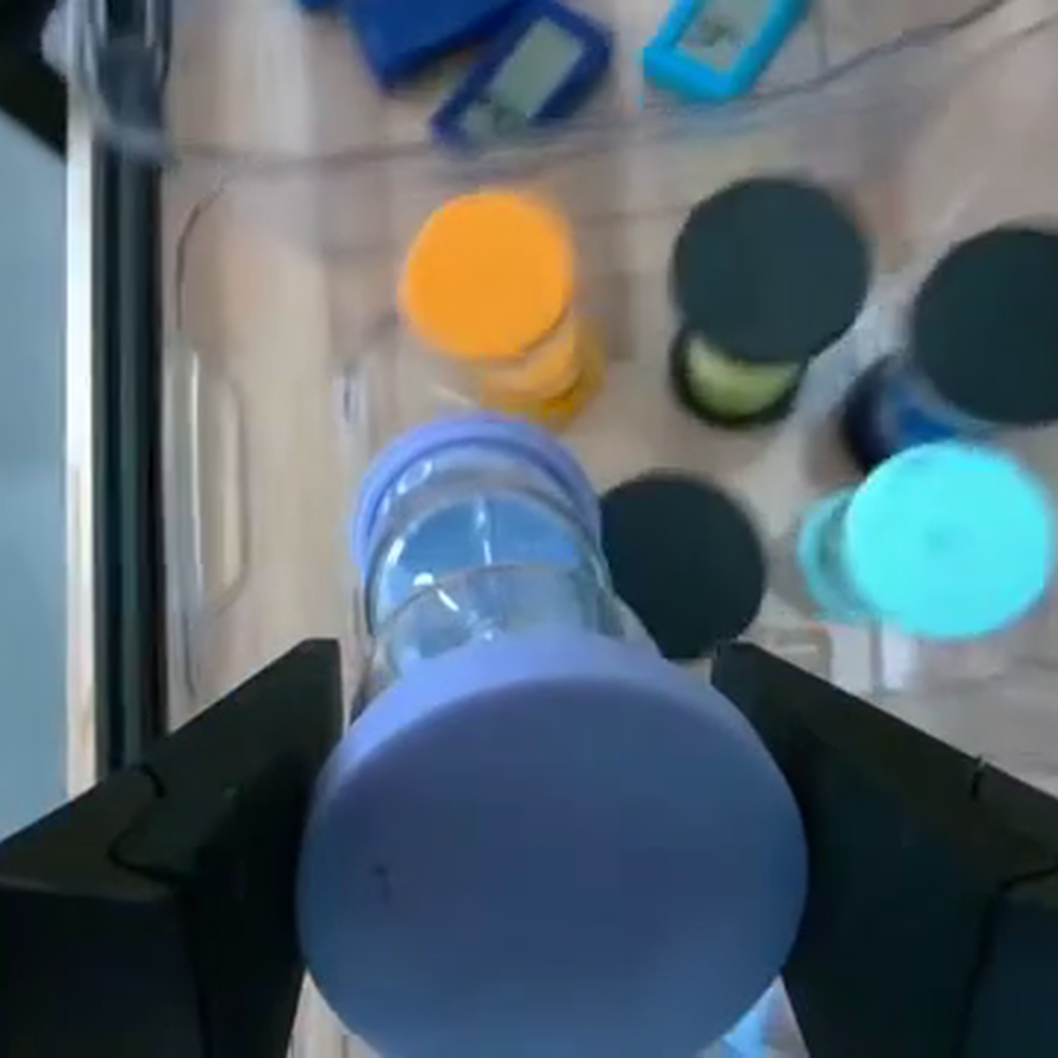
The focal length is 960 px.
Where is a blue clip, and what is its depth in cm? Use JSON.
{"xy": [709, 54], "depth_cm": 32.0}
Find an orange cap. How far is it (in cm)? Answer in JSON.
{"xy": [486, 280], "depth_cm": 24.3}
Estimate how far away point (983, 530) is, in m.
0.210
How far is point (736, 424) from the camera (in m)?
0.320
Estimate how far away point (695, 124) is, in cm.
33.3
